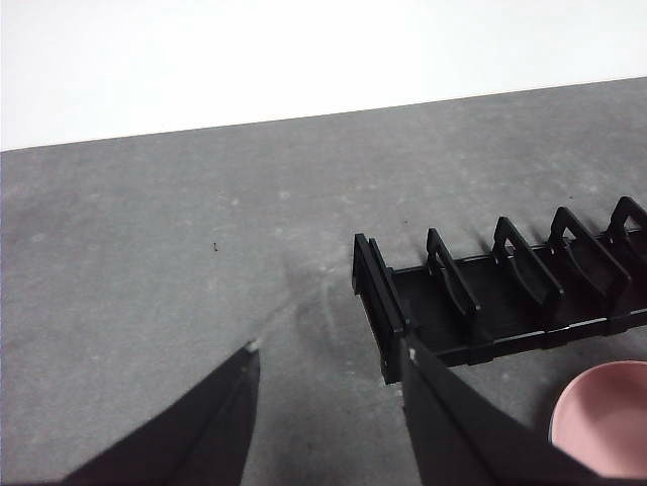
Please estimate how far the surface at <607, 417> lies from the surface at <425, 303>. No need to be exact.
about 7 inches
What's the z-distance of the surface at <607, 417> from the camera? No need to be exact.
about 15 inches
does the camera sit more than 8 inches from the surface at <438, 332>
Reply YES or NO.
YES
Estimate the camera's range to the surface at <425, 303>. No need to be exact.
about 19 inches
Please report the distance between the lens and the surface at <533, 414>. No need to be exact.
about 16 inches
